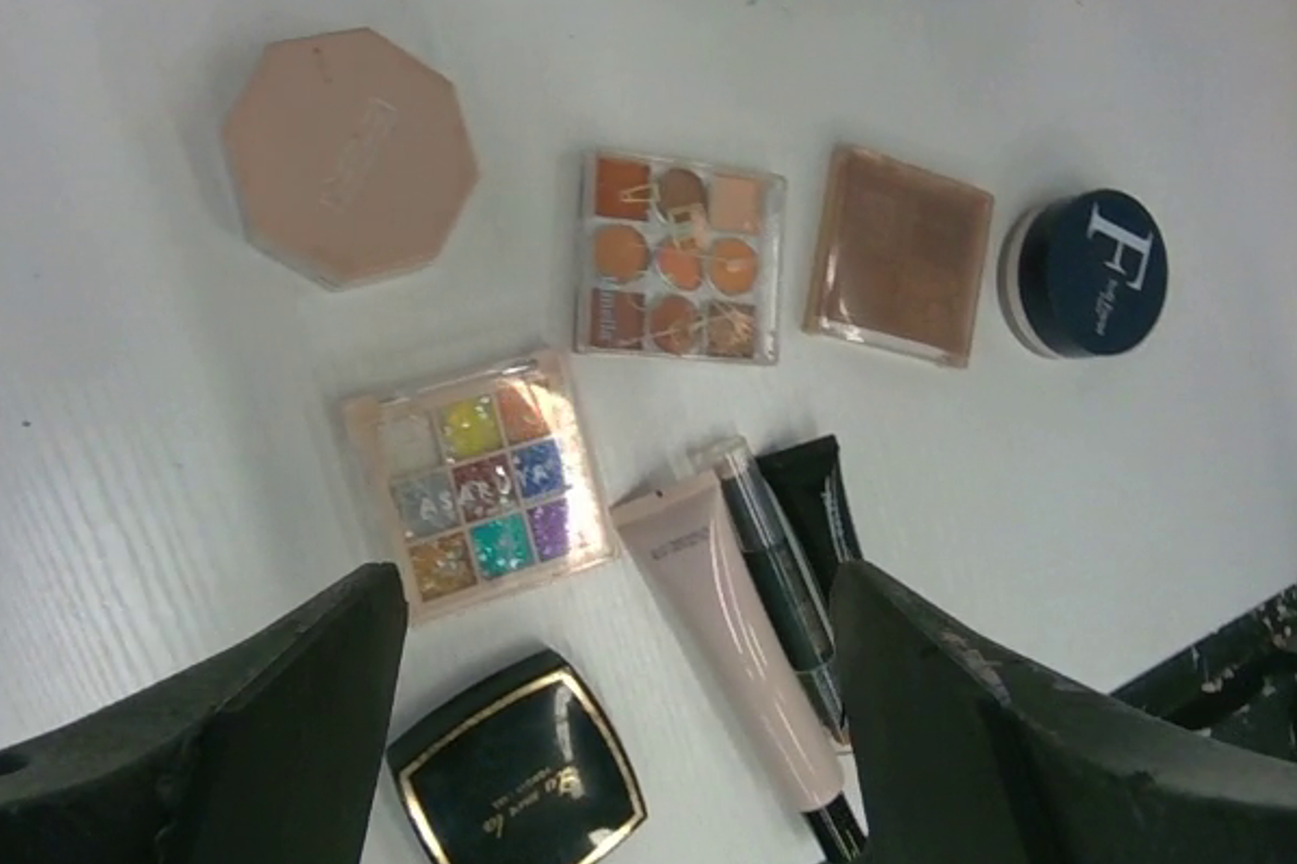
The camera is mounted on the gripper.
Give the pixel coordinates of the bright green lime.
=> can't see any bright green lime
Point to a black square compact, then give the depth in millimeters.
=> x=514, y=787, 284 millimetres
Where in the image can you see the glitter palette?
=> x=481, y=483
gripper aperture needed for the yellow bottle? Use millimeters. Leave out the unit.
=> no yellow bottle in view
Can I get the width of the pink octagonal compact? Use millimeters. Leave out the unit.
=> 63
